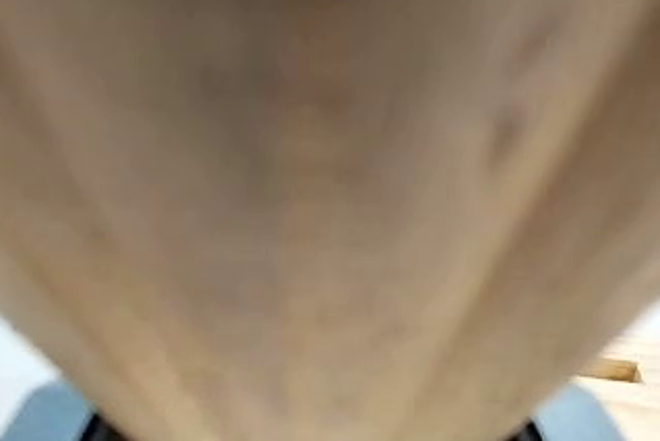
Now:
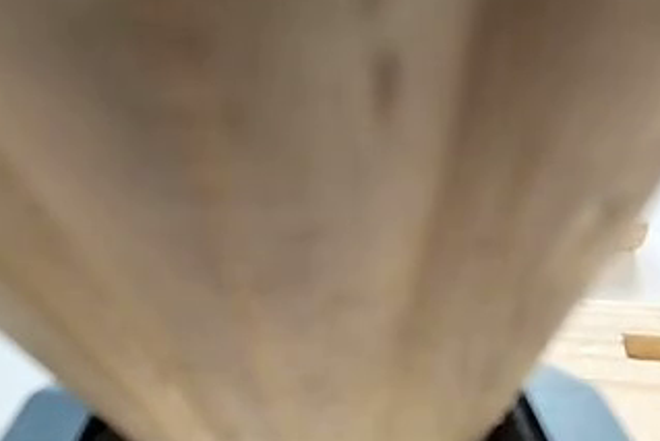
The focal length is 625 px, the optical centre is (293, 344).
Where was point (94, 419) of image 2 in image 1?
on the gripper
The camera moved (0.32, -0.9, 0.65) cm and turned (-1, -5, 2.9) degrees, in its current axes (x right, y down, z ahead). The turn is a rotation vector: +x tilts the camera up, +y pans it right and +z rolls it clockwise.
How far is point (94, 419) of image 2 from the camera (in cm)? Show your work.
Match in image 1: it moves with the camera, so can't triangulate
Estimated depth ≈ 7.1 cm
